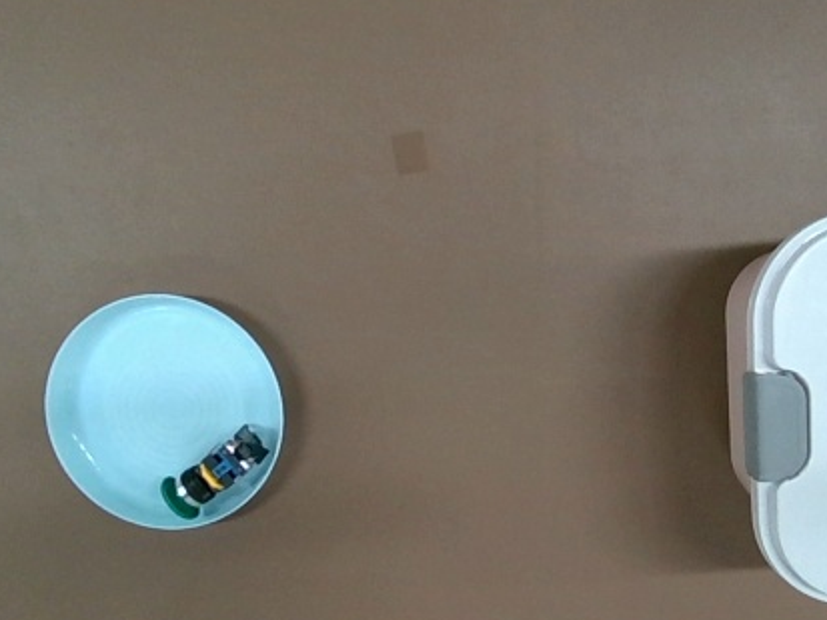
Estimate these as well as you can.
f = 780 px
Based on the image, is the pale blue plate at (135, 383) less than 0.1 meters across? No
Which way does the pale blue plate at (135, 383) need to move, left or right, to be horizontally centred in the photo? Right
